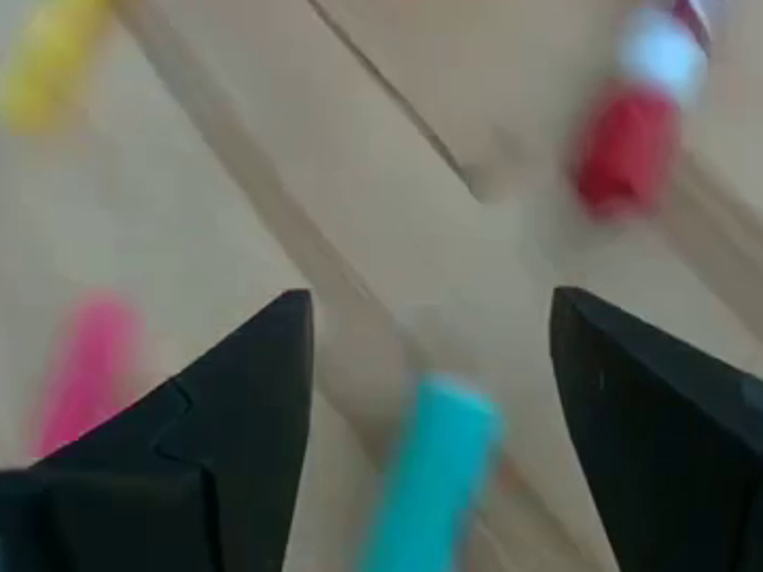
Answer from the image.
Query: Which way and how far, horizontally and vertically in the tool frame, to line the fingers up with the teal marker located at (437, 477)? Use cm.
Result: It's 0.1 cm to the right and 4.7 cm down.
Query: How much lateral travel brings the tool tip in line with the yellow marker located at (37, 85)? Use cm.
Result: 10.6 cm to the left, more or less.
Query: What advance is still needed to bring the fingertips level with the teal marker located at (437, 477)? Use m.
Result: Still 0.018 m.
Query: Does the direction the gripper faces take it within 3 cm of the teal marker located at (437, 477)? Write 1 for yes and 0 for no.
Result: 0
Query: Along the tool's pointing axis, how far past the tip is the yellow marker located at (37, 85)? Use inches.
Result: 3.7 in forward.
